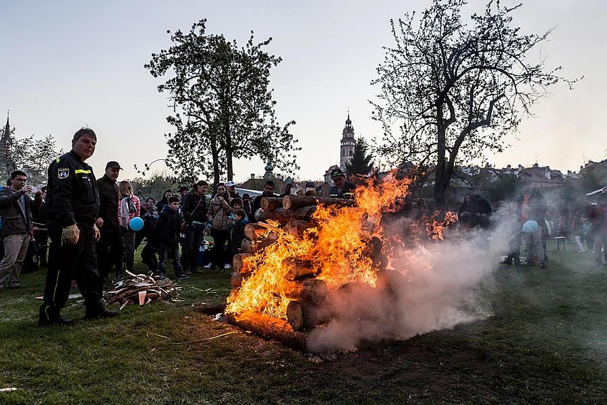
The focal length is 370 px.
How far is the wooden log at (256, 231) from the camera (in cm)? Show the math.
Edges: (244, 231), (265, 231)
True size ≈ 32.2 cm
Apparent size = 265 - 244 = 21 px
Distance from the camera = focal length × true size / apparent size = 370 × 32.2 / 21 = 567.3 cm
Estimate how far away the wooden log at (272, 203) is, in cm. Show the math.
Edges: (260, 204), (282, 204)
True size ≈ 31.1 cm
Apparent size = 282 - 260 = 22 px
Distance from the camera = focal length × true size / apparent size = 370 × 31.1 / 22 = 523.0 cm
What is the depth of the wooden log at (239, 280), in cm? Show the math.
Edges: (231, 274), (250, 274)
True size ≈ 28.5 cm
Apparent size = 250 - 231 = 19 px
Distance from the camera = focal length × true size / apparent size = 370 × 28.5 / 19 = 555.0 cm
